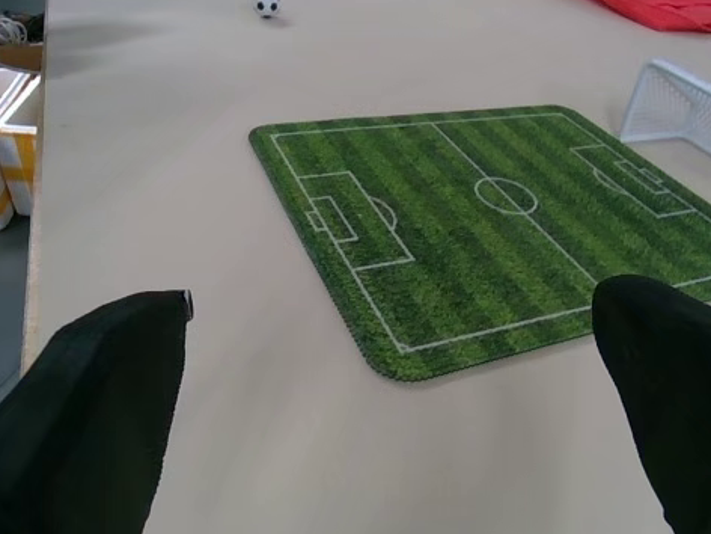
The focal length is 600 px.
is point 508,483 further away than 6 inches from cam yes
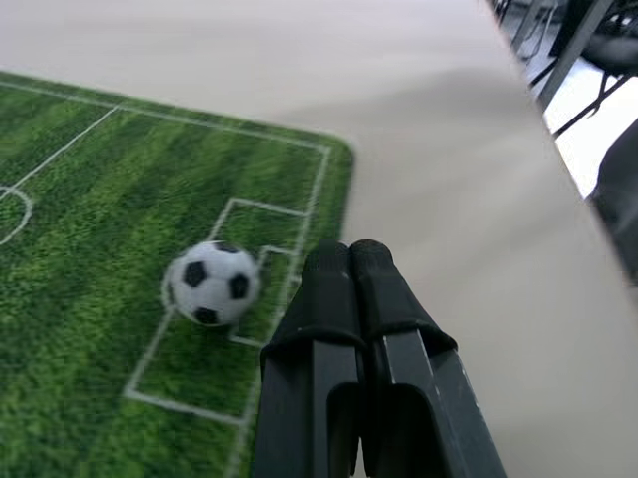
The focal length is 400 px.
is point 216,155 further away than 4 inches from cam yes
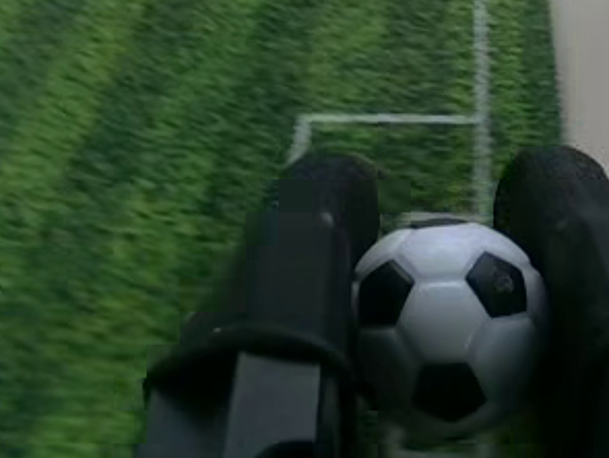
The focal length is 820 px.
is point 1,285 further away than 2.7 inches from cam yes
